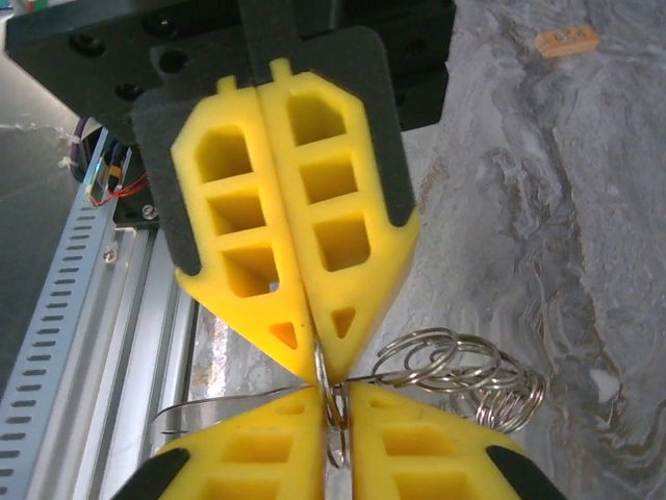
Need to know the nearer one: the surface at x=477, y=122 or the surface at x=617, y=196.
the surface at x=617, y=196
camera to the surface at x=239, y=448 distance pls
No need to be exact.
7 cm
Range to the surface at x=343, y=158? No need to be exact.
8 cm
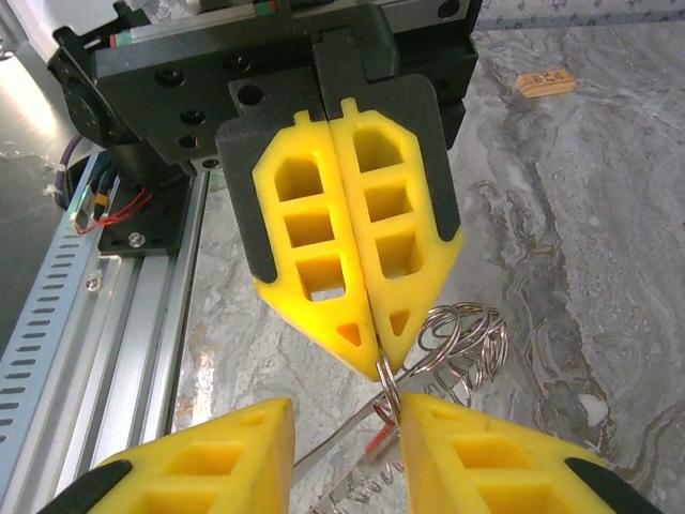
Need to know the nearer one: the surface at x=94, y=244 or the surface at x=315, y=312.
the surface at x=315, y=312
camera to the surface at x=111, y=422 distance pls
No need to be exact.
29 cm
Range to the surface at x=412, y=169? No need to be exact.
10 cm
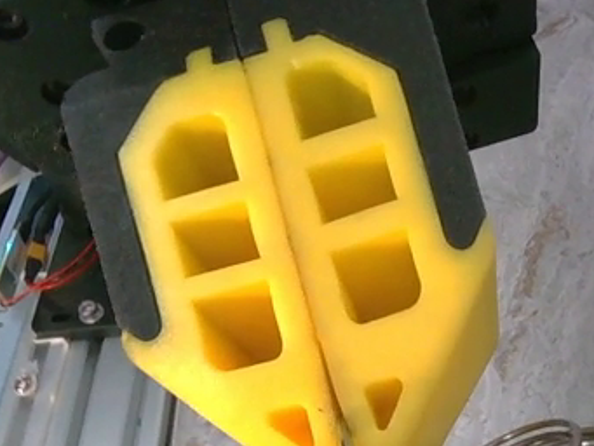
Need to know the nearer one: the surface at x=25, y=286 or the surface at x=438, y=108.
the surface at x=438, y=108
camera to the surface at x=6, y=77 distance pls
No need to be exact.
12 cm
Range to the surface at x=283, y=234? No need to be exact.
9 cm
